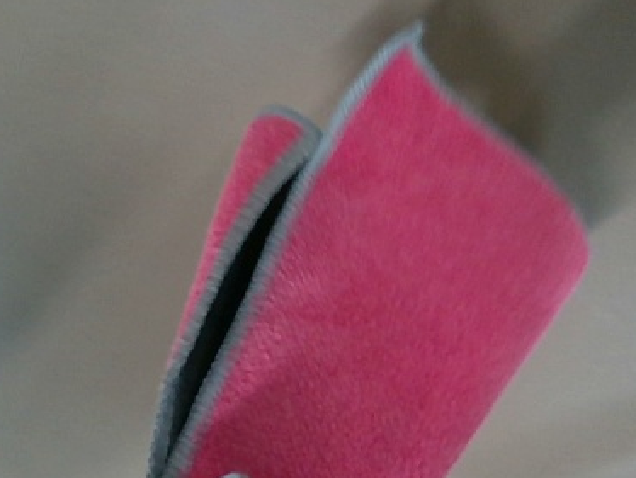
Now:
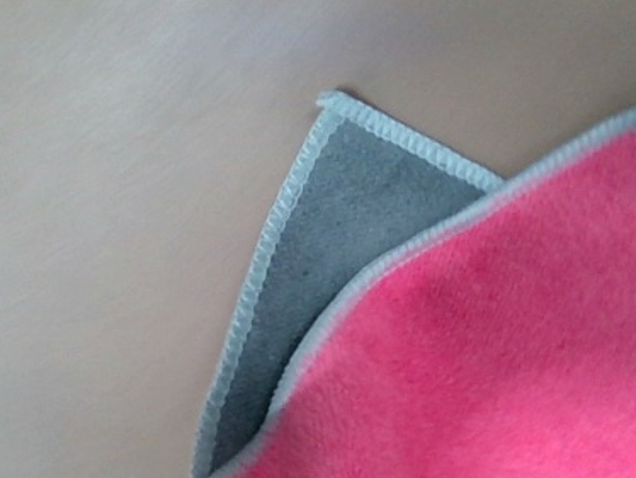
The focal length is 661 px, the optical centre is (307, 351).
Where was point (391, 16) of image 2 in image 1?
out of view
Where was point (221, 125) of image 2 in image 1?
out of view
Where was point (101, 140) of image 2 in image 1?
out of view
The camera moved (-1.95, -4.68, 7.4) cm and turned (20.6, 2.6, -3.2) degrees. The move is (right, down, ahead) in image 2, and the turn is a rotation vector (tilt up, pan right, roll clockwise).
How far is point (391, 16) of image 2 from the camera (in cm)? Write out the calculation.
Same point in image 1: out of view, so can't triangulate
Depth ≈ 17.9 cm
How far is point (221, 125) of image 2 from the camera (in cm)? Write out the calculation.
Same point in image 1: out of view, so can't triangulate
Depth ≈ 19.6 cm
